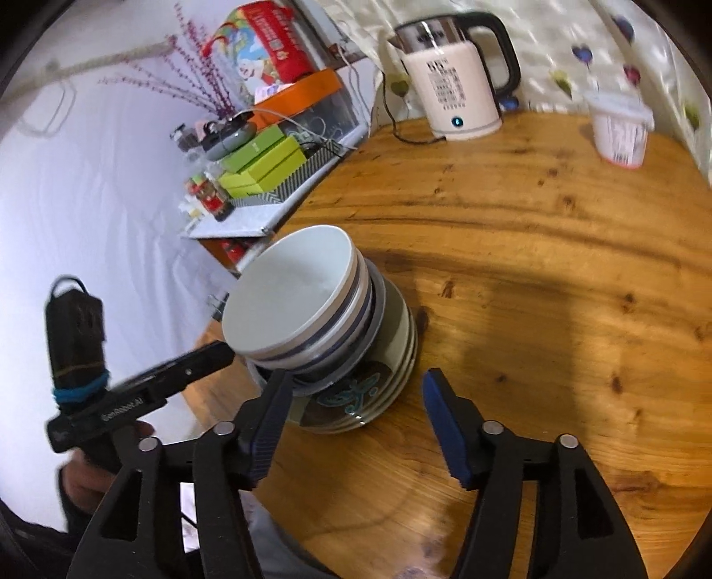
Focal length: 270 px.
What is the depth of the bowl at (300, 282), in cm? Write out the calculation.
True size: about 10.5 cm
Edge pixels: (230, 346), (350, 238)
Apparent size = sqrt((350 - 230)^2 + (346 - 238)^2) = 161 px
Depth = focal length * true size / apparent size = 270 * 10.5 / 161 = 17.6 cm
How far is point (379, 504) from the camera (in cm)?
15.5
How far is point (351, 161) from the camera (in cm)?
52.8
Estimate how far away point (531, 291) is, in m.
0.196
